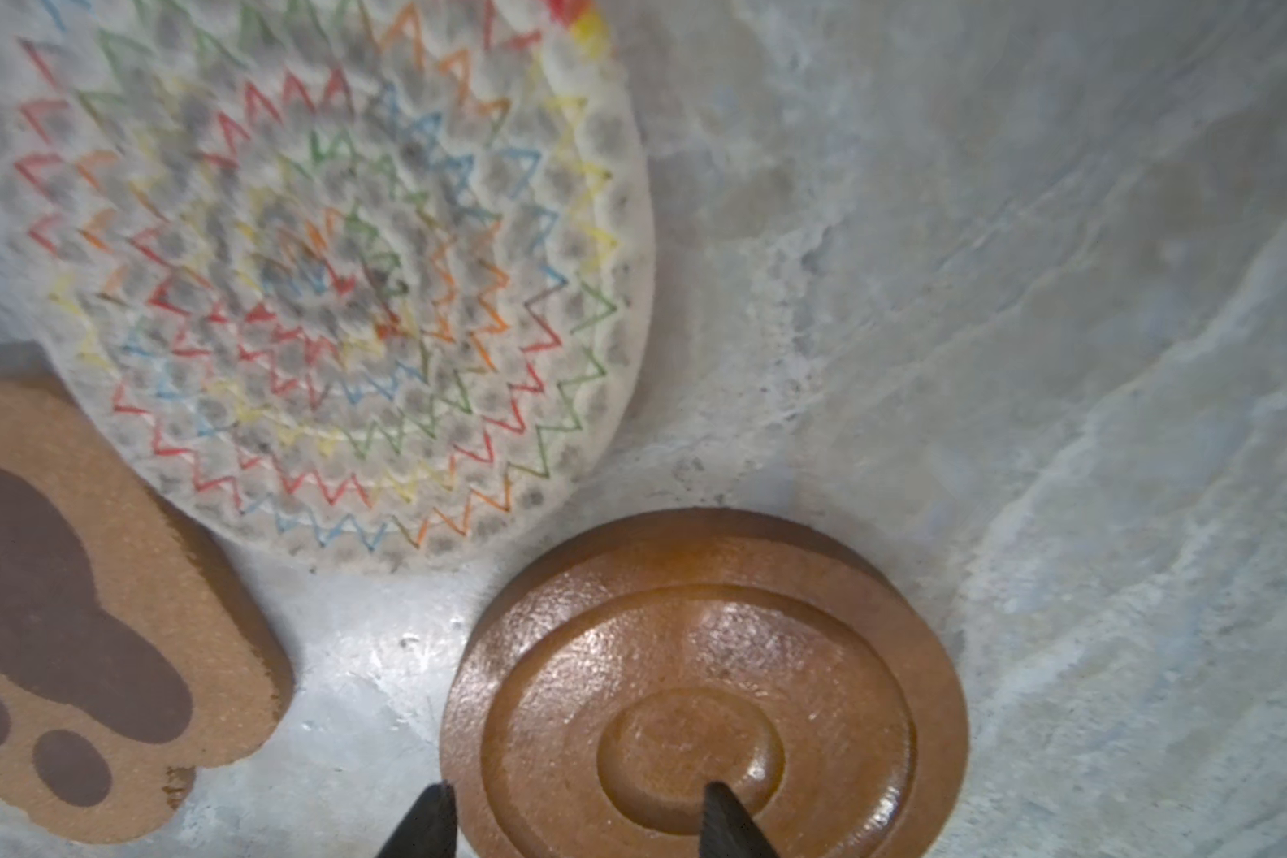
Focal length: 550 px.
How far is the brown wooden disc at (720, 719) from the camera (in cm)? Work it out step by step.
Real span ≈ 11.1 cm
Opposite edges: (442, 778), (954, 671)
Span in pixels = √((954 − 442)² + (778 − 671)²) = 523 px
Distance = focal length × real span ÷ span in pixels = 550 × 11.1 ÷ 523 = 11.7 cm
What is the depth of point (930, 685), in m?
0.109
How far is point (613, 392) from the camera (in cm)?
9.3
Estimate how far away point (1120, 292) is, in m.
0.088
